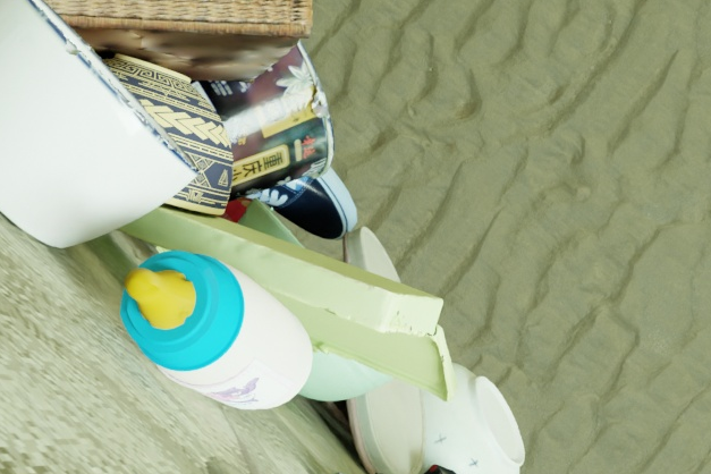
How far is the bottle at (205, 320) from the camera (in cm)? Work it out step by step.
Edge pixels: (126, 278), (306, 381)
True size ≈ 8.3 cm
Size in the image = sqrt((306 - 126)^2 + (381 - 278)^2) = 207 px
Focal length ≈ 1040 px
Distance = focal length * true size / size in the image = 1040 * 8.3 / 207 = 41.7 cm
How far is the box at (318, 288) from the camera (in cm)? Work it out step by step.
Edge pixels: (121, 230), (451, 395)
True size ≈ 18.8 cm
Size in the image = sqrt((451 - 121)^2 + (395 - 230)^2) = 369 px
Distance = focal length * true size / size in the image = 1040 * 18.8 / 369 = 53.0 cm
